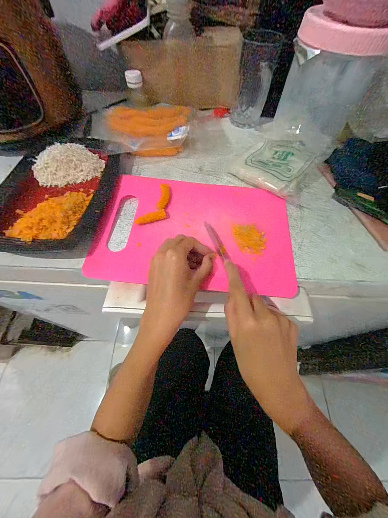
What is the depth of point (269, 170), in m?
0.339
